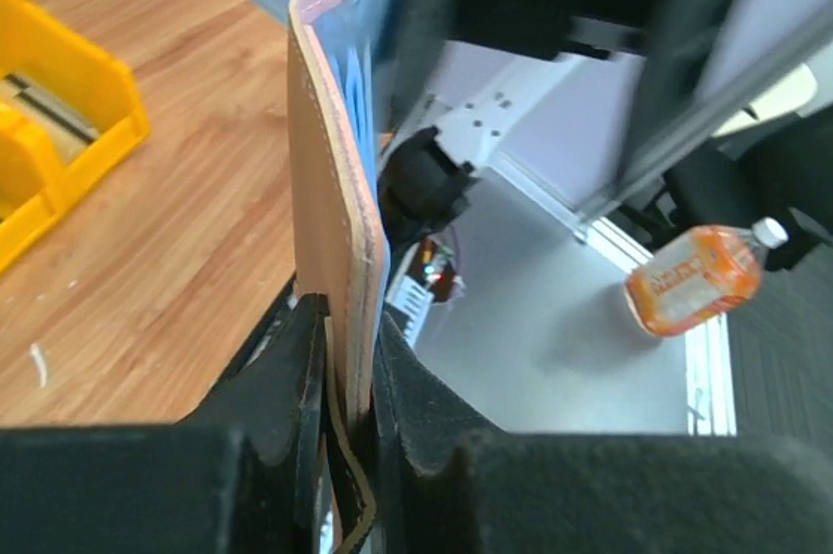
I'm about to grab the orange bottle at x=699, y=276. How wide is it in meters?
0.106
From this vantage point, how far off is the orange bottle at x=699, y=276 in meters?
0.788
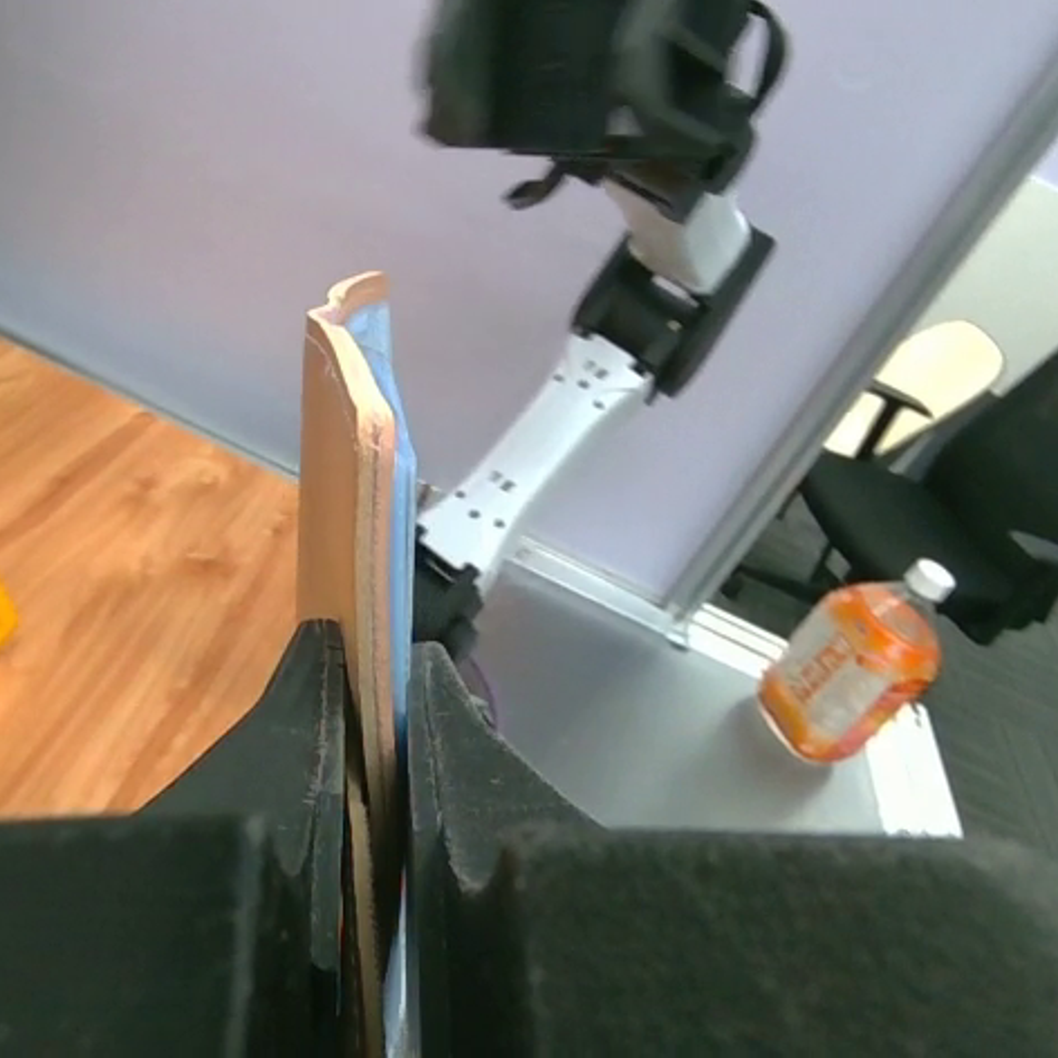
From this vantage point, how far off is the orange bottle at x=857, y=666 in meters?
0.808
